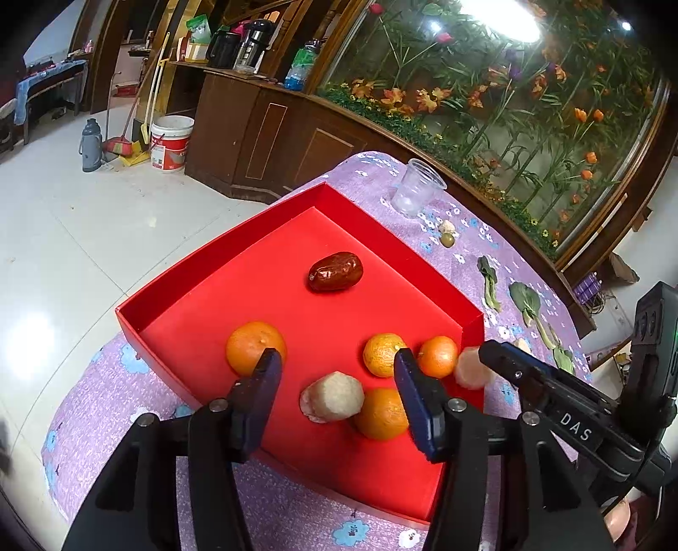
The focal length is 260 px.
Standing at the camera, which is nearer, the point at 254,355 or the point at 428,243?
the point at 254,355

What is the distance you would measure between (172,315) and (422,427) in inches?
5.77

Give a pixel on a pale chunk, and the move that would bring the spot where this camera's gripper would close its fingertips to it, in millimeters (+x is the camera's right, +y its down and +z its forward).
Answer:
[333,397], offset (-2, 22, -6)

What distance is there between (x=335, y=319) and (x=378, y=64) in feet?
4.643

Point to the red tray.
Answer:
(211, 271)

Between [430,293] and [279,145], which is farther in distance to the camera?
[279,145]

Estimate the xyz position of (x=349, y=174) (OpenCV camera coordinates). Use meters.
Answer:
(0.020, -0.190, 0.419)

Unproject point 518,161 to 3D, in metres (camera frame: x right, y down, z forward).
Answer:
(0.991, -0.686, 1.061)

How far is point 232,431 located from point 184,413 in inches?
2.90

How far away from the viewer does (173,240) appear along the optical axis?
1073 millimetres

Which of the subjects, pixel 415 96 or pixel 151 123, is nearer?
pixel 415 96

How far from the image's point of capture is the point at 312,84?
1.071m

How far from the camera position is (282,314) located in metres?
0.180

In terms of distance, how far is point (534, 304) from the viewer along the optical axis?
0.434 meters

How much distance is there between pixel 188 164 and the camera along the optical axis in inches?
53.45

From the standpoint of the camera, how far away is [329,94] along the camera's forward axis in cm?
112.3

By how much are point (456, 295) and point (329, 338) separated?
16.3cm

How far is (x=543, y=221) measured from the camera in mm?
1185

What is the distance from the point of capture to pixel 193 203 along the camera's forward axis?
1283 mm
